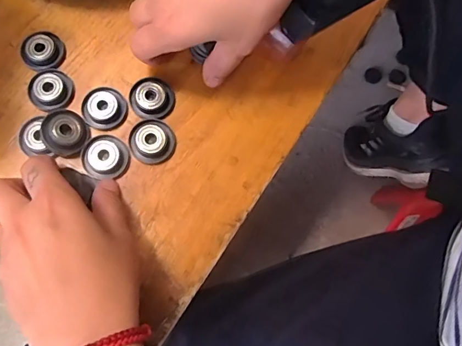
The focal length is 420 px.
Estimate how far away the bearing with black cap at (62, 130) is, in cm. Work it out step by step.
Endpoints: (41, 133), (89, 133)
Real span ≈ 3.5 cm
Span in the image = 89 - 41 = 48 px
Depth = focal length × real span / span in the image = 420 × 3.5 / 48 = 30.6 cm
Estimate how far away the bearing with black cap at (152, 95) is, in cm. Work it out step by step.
Endpoints: (128, 97), (175, 97)
Real span ≈ 3.5 cm
Span in the image = 175 - 128 = 47 px
Depth = focal length × real span / span in the image = 420 × 3.5 / 47 = 31.3 cm
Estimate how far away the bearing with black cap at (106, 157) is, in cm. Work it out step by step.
Endpoints: (81, 156), (130, 156)
Real span ≈ 3.5 cm
Span in the image = 130 - 81 = 49 px
Depth = focal length × real span / span in the image = 420 × 3.5 / 49 = 30.0 cm
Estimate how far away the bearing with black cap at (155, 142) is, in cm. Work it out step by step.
Endpoints: (128, 142), (176, 142)
Real span ≈ 3.5 cm
Span in the image = 176 - 128 = 48 px
Depth = focal length × real span / span in the image = 420 × 3.5 / 48 = 30.6 cm
